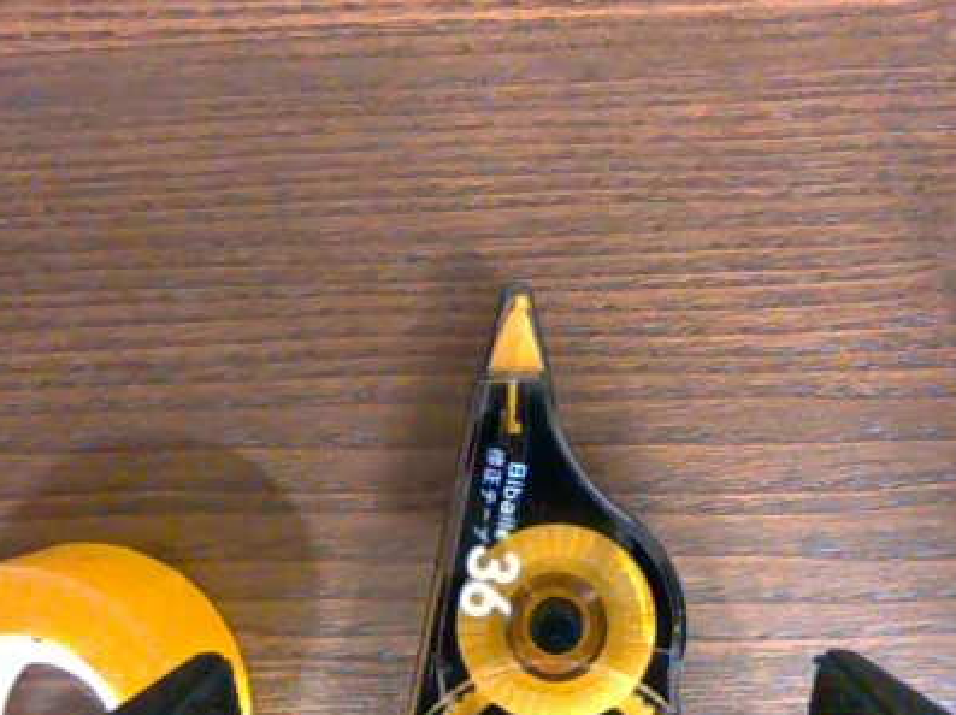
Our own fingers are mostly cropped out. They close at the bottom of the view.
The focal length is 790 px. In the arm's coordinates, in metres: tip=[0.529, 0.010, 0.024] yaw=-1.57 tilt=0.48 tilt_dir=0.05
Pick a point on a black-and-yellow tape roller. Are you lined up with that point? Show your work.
Black-and-yellow tape roller: at (545, 636)
Spot straight below the gripper: (529, 656)
Gap right in the picture ~ 0.002 m
Gap up in the picture ~ 0.003 m
Picture right, in the arm's axes = (cos(yaw), sin(yaw)) = (cos(-1.57), sin(-1.57)) = (0.001, -1.000)
Picture up, in the arm's axes = (-sin(yaw), cos(yaw)) = (1.000, 0.001)
Move = gap right * picture right + gap up * picture up = 0.002 * (0.001, -1.000) + 0.003 * (1.000, 0.001) = (0.003, -0.002) m
New position = tip + move = (0.529, 0.010) + (0.003, -0.002) = (0.532, 0.008) m
Distance to move = sqrt(0.003**2 + (-0.002)**2) = 0.004 m
Lined up (within 0.02 m)? 0.004 < 0.02, so yes
